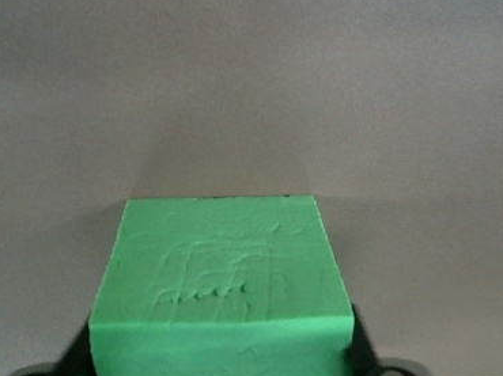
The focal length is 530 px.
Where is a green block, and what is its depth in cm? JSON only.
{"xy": [222, 316], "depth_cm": 12.1}
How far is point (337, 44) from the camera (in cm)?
15.7
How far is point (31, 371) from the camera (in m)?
0.116
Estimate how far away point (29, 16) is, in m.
0.147
